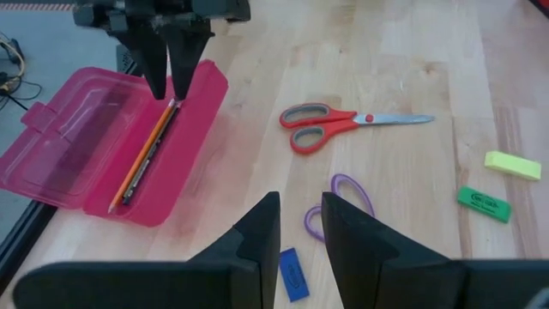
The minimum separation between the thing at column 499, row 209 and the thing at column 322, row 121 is 9.3 centimeters.
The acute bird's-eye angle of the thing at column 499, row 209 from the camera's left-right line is 32°.
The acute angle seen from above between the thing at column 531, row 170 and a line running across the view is 27°.
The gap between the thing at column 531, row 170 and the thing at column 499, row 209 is 3.6 centimeters.
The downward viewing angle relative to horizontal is 58°.
